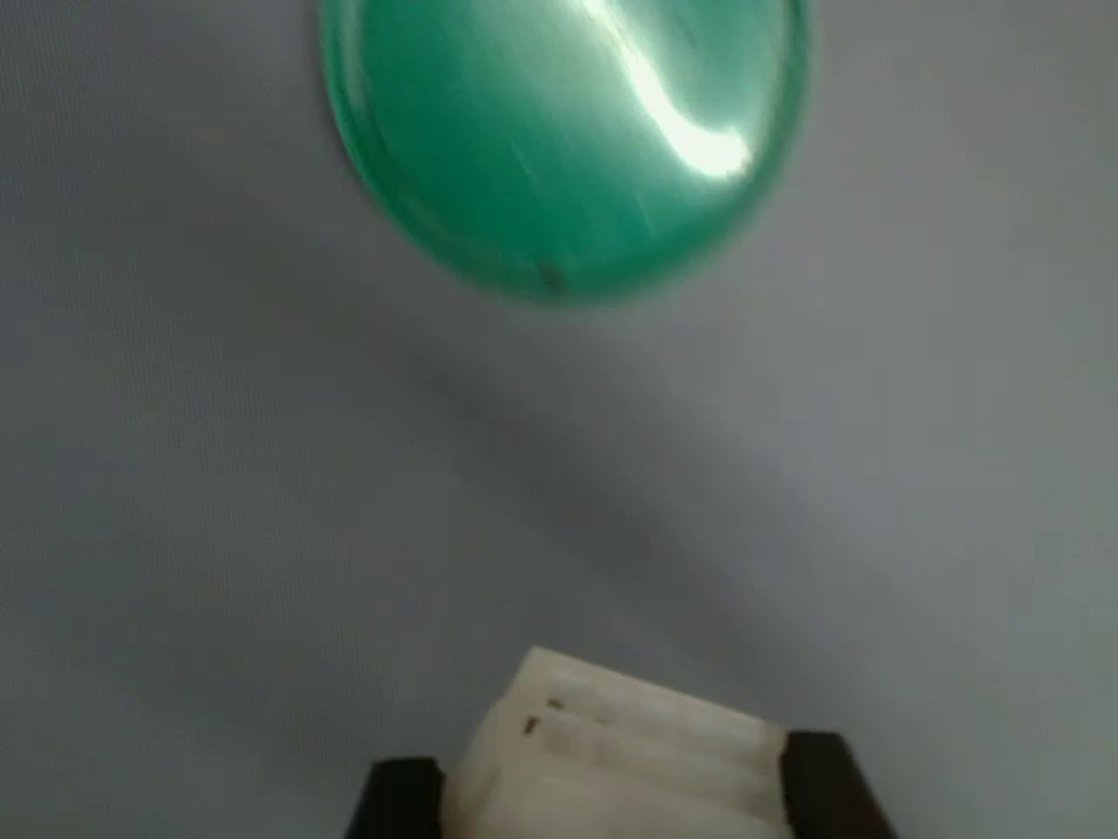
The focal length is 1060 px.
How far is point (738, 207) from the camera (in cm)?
21.1
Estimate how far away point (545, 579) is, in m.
0.24
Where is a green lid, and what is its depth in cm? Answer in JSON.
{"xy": [565, 147], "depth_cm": 20.4}
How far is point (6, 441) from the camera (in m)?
0.22
